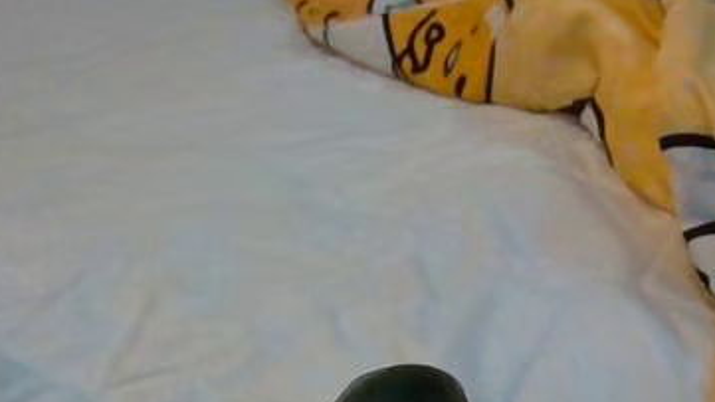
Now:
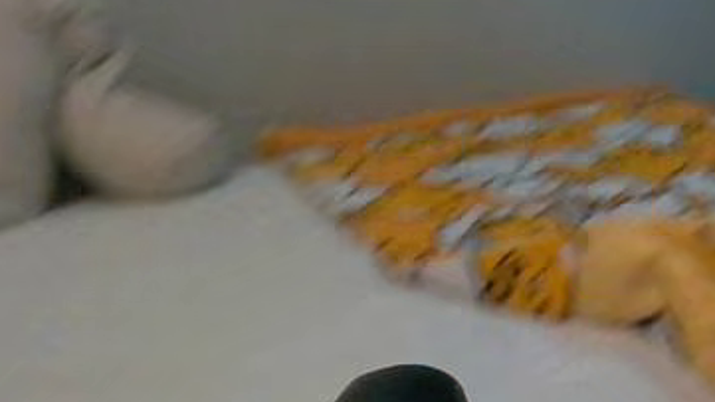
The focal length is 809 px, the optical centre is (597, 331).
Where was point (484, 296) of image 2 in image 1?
[399, 66]
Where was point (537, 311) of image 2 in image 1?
[456, 87]
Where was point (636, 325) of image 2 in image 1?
[565, 110]
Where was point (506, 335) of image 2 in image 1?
[410, 115]
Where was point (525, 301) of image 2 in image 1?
[443, 74]
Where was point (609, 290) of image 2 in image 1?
[532, 63]
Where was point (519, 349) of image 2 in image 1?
[418, 132]
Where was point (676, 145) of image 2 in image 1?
out of view
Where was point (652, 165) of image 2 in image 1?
out of view
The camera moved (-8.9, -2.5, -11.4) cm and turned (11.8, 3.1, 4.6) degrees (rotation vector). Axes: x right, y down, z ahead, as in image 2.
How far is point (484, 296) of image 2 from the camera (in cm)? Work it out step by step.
Same point in image 1: (399, 66)
Lens distortion: small
With the camera's turn undone = (399, 66) rotated by (-11.8, -3.1, -4.6) degrees = (348, 256)
Parallax in x = 348 − 484 = -136 px
Pixels from centre = 348 − 597 = -249 px
Depth = (focal length × move right − pixels from centre × move ahead) ÷ parallax = (809 × (-8.9) − (-249) × (-11.4)) ÷ (-136) = (-7200.1 − 2838.6) ÷ (-136) = -10038.7 ÷ (-136) = 73.8 cm
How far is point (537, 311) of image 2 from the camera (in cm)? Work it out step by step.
Same point in image 1: (456, 87)
Lens distortion: small
With the camera's turn undone = (456, 87) rotated by (-11.8, -3.1, -4.6) degrees = (404, 272)
Parallax in x = 404 − 537 = -133 px
Pixels from centre = 404 − 597 = -193 px
Depth = (focal length × move right − pixels from centre × move ahead) ÷ parallax = (809 × (-8.9) − (-193) × (-11.4)) ÷ (-133) = (-7200.1 − 2200.2) ÷ (-133) = -9400.3 ÷ (-133) = 70.7 cm
